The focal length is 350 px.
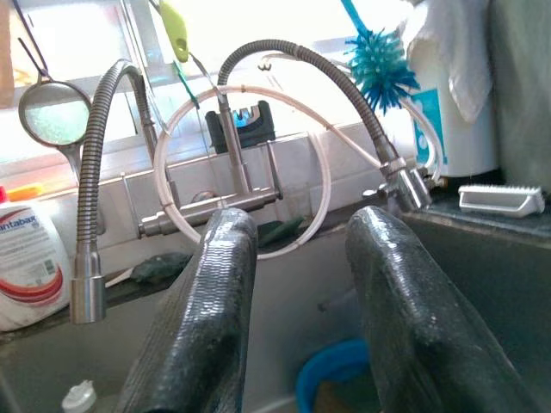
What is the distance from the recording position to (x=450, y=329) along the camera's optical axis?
2.22 inches

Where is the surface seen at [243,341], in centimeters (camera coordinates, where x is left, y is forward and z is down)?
(0.6, 6.3, 2.5)

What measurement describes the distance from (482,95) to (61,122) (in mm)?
506

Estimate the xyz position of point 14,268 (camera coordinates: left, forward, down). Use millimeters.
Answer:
(279, 357, 69)

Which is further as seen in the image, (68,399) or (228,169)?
(228,169)

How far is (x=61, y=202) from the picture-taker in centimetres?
42.0

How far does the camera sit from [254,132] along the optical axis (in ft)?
1.562

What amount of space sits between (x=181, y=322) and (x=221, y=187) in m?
0.418

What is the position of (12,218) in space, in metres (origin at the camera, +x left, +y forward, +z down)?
(0.283, 0.360, 0.016)

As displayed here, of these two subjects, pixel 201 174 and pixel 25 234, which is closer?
pixel 25 234

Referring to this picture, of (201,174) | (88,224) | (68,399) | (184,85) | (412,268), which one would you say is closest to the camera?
(412,268)

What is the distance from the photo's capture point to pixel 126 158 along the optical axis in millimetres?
485

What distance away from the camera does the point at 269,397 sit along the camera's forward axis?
456 mm

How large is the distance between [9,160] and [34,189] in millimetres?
83

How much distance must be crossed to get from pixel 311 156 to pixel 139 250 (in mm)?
269

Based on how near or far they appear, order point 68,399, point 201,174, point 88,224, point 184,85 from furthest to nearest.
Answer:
point 201,174 → point 184,85 → point 68,399 → point 88,224

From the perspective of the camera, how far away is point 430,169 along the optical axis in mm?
360

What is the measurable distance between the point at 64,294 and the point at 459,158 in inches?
19.95

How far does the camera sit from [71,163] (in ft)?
1.379

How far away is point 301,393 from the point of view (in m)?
0.418

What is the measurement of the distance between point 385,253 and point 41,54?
484 millimetres

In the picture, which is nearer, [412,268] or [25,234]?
[412,268]

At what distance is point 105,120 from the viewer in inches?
10.85
